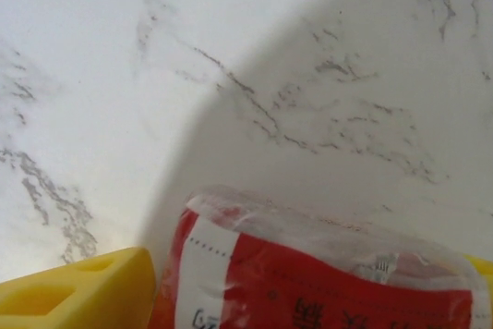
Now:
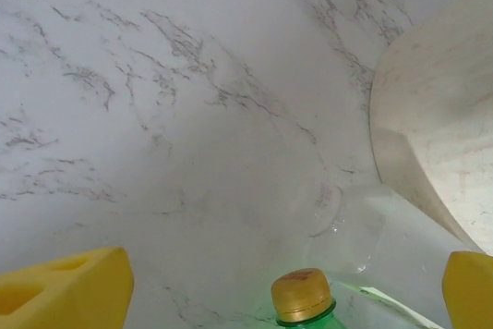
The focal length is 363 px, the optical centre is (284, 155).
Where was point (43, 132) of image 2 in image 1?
[361, 59]
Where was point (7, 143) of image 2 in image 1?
[317, 68]
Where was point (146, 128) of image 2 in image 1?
[488, 78]
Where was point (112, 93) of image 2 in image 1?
[451, 15]
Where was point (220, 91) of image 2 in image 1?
out of view
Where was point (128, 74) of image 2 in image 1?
out of view
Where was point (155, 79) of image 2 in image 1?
out of view
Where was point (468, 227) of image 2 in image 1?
out of view
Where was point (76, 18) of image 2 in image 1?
out of view
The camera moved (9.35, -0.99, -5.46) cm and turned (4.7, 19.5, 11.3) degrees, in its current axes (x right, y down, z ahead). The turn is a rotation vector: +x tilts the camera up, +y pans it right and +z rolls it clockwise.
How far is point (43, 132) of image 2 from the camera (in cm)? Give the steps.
Match in image 1: (361, 59)
Lens distortion: small
With the camera's turn undone = (361, 59) rotated by (-4.7, -19.5, -11.3) degrees = (220, 90)
Disparity in x = 220 - 43 = 177 px
Pixels from centre = 220 - 284 = -64 px
Depth = (focal length * move right - pixels from centre * move ahead) / disparity = (363 * 9.35 - (-64) * (-5.46)) / 177 = (3394.05 - 349.44) / 177 = 3044.61 / 177 = 17.2 cm
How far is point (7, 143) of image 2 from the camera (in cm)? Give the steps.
Match in image 1: (317, 68)
Lens distortion: small
With the camera's turn undone = (317, 68) rotated by (-4.7, -19.5, -11.3) degrees = (177, 104)
Disparity in x = 177 - 7 = 170 px
Pixels from centre = 177 - 284 = -107 px
Depth = (focal length * move right - pixels from centre * move ahead) / disparity = (363 * 9.35 - (-107) * (-5.46)) / 170 = (3394.05 - 584.22) / 170 = 2809.83 / 170 = 16.5 cm
